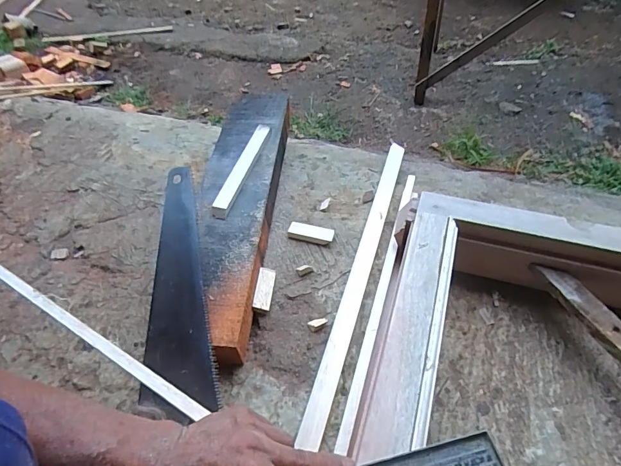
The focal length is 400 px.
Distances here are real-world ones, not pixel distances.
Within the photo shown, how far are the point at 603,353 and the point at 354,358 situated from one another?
0.329m

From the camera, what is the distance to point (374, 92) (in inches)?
46.77

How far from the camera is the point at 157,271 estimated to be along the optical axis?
1.871 ft

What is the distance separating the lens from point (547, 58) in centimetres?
128.6

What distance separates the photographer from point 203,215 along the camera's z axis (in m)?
0.654

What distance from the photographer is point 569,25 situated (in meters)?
1.505

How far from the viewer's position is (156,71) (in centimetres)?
131.9

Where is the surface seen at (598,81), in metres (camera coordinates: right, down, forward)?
(0.827, -0.435, 1.157)

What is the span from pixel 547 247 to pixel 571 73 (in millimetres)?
955

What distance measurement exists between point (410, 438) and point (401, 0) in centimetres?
192.9

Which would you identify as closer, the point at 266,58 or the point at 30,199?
the point at 30,199

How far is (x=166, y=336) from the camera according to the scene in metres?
0.527

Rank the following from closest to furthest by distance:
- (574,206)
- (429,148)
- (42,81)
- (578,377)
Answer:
1. (578,377)
2. (574,206)
3. (429,148)
4. (42,81)

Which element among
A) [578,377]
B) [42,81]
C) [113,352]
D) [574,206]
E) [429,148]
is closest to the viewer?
[113,352]

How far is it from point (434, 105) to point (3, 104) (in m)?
1.133

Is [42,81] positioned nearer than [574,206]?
No

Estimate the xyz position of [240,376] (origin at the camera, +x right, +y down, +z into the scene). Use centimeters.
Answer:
(-9.4, 19.4, 54.2)

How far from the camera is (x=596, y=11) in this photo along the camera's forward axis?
1.549m

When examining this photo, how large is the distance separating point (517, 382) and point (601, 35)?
147.6 cm

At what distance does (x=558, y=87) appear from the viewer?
1157 millimetres

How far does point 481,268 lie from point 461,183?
247 millimetres

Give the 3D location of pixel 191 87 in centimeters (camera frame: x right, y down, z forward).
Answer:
(-36.9, -44.9, 124.7)

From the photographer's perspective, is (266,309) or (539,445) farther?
(266,309)
